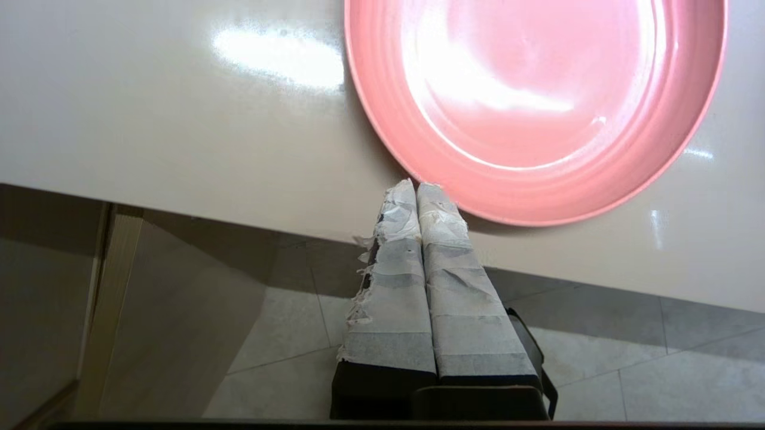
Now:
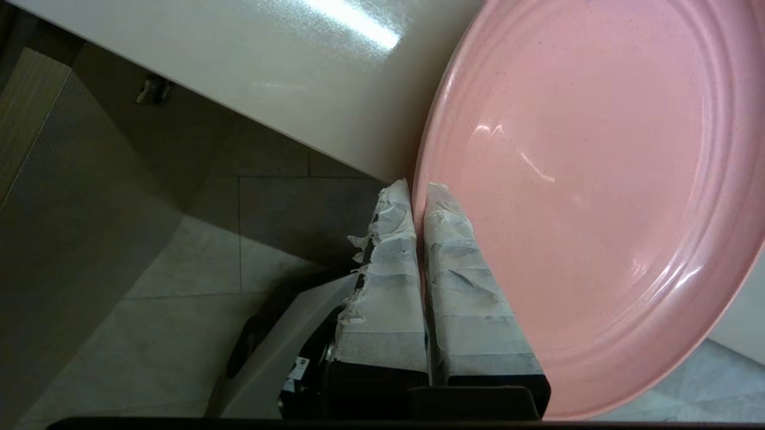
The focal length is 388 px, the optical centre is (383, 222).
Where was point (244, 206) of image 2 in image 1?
[314, 267]
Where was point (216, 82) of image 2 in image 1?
[218, 208]
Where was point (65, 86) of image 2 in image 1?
[141, 230]
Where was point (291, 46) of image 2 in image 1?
[258, 172]
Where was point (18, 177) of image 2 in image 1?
[126, 292]
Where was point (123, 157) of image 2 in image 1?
[193, 258]
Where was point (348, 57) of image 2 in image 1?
[296, 166]
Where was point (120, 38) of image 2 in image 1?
[160, 199]
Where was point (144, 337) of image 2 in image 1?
[257, 403]
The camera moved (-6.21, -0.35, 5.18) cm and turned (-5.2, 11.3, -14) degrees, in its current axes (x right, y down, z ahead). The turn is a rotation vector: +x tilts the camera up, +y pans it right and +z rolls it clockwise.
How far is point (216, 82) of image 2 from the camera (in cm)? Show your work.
Match in image 1: (218, 208)
Lens distortion: small
Without the rotation = (218, 208) rotated by (5.2, -11.3, 14) degrees = (130, 114)
Parallax in x = 130 − 216 = -86 px
Pixels from centre = 130 − 383 = -253 px
Depth = (focal length × move right − pixels from centre × move ahead) ÷ parallax = (388 × (-6.21) − (-253) × 5.18) ÷ (-86) = (-2409.48 − (-1310.54)) ÷ (-86) = -1098.94 ÷ (-86) = 12.8 cm
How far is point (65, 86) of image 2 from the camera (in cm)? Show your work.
Match in image 1: (141, 230)
Lens distortion: small
Without the rotation = (141, 230) rotated by (5.2, -11.3, 14) degrees = (27, 114)
Parallax in x = 27 − 65 = -38 px
Pixels from centre = 27 − 383 = -356 px
Depth = (focal length × move right − pixels from centre × move ahead) ÷ parallax = (388 × (-6.21) − (-356) × 5.18) ÷ (-38) = (-2409.48 − (-1844.08)) ÷ (-38) = -565.4 ÷ (-38) = 14.9 cm
